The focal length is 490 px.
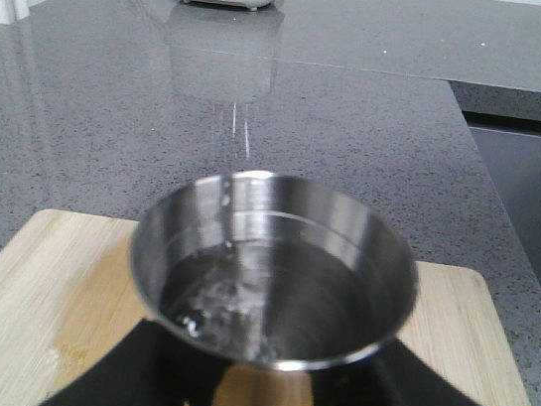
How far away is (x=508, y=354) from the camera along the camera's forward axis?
0.844ft

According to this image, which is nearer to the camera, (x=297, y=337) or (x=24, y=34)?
(x=297, y=337)

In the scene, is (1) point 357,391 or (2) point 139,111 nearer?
(1) point 357,391

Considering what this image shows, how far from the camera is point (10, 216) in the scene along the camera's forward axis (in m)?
0.34

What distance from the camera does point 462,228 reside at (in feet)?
1.22

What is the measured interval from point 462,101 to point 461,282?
424mm

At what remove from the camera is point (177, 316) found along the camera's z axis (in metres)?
0.10

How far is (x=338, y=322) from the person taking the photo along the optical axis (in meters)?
0.11

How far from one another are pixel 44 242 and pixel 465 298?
0.25m

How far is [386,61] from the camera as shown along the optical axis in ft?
2.28

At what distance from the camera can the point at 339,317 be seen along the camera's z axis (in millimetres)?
109

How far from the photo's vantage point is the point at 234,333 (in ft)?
0.38

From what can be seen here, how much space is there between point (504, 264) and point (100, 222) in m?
0.27

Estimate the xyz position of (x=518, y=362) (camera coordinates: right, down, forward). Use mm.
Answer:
(133, 85, 272)

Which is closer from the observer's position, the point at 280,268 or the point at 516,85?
the point at 280,268

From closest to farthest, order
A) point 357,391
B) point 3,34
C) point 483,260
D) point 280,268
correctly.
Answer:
point 357,391 → point 280,268 → point 483,260 → point 3,34

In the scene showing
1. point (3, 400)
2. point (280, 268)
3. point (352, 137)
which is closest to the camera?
point (280, 268)

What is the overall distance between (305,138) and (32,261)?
276mm

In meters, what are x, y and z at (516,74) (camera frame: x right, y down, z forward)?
(0.342, -0.179, 0.686)

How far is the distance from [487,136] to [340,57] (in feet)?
0.74

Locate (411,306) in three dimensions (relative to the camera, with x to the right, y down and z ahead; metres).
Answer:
(0.023, 0.017, 0.083)

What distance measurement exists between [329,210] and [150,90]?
470 millimetres

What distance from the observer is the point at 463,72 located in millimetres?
675
